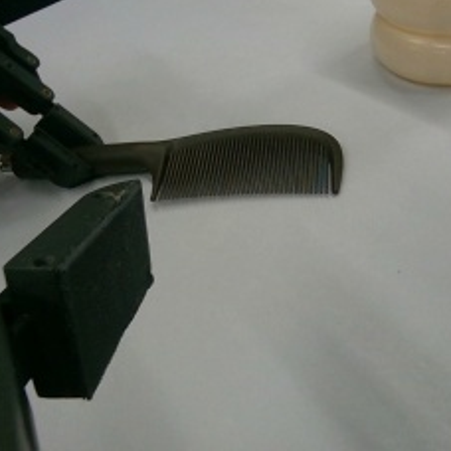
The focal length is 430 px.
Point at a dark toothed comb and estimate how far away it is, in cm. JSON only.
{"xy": [273, 159], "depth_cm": 24.5}
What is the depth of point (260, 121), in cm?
27.8
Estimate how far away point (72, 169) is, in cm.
26.0
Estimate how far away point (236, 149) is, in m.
0.254
